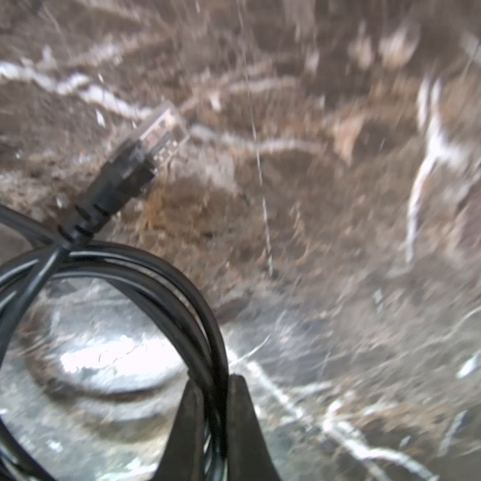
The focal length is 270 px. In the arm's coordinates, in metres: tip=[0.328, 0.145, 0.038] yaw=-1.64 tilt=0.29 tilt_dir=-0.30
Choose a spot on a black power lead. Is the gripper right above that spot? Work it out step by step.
Black power lead: at (215, 443)
Where the gripper would land: (213, 391)
Gap right in the picture ≈ 0.001 m
Gap up in the picture ≈ -0.008 m
Picture right, in the arm's axes = (cos(yaw), sin(yaw)) = (cos(-1.64), sin(-1.64)) = (-0.069, -0.998)
Picture up, in the arm's axes = (-sin(yaw), cos(yaw)) = (0.998, -0.069)
Move = gap right · picture right + gap up · picture up = 0.001 · (-0.069, -0.998) + (-0.008) · (0.998, -0.069) = (-0.008, 0.000) m
New position = tip + move = (0.328, 0.145) + (-0.008, 0.000) = (0.320, 0.145) m
Length of the move = √((-0.008)² + 0.000²) = 0.008 m
Lined up (within 0.02 m)? 0.008 < 0.02, so yes
